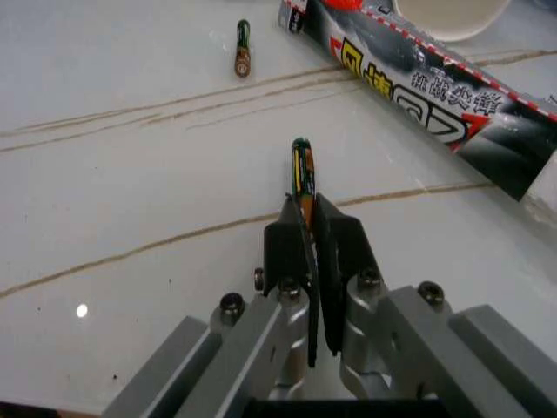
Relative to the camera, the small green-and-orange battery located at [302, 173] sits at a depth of 5 inches.
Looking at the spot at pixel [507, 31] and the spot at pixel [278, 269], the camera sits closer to the spot at pixel [278, 269].
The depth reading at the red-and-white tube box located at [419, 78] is 6 inches.
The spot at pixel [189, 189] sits 6 inches from the camera.
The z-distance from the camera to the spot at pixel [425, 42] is 6 inches.
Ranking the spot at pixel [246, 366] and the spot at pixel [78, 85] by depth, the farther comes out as the spot at pixel [78, 85].
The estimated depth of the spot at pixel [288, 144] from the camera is 6 inches.
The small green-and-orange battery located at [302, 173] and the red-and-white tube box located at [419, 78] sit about 3 inches from each other.
